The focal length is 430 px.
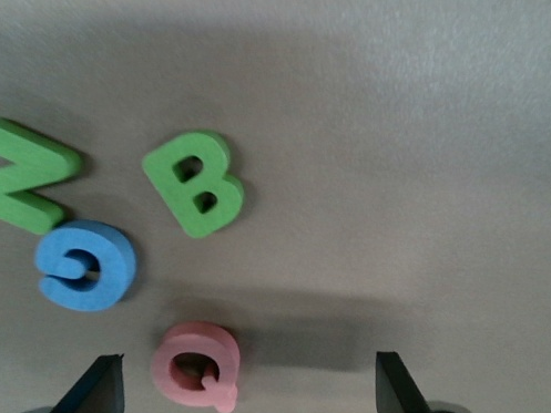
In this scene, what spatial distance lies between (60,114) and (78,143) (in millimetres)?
10

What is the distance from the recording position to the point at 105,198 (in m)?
0.143

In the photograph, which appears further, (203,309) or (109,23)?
(203,309)

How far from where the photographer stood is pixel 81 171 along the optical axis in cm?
14.0

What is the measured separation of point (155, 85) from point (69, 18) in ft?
0.101

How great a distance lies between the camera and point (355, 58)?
128 millimetres

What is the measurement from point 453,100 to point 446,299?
0.070 metres

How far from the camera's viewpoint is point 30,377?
16.7cm

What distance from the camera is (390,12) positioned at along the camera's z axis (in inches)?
4.87

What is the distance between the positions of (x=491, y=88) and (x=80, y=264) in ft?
0.472

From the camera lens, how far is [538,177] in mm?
139

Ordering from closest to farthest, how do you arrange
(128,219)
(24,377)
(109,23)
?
(109,23) → (128,219) → (24,377)

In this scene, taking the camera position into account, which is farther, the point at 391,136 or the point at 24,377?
the point at 24,377

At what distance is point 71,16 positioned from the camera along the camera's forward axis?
12.5 cm

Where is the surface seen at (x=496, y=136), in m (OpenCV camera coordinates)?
(0.070, -0.022, 0.135)

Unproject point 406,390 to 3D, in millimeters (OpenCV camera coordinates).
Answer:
(37, 52, 120)

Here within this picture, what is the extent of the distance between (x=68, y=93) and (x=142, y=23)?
1.26 inches

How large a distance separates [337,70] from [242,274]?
0.247 ft

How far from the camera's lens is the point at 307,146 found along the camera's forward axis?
137 mm

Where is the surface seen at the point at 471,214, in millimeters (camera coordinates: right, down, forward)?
(66, 3, 143)

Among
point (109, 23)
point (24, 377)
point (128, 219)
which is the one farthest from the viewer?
point (24, 377)

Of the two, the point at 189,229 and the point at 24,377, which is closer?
the point at 189,229

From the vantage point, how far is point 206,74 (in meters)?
0.130
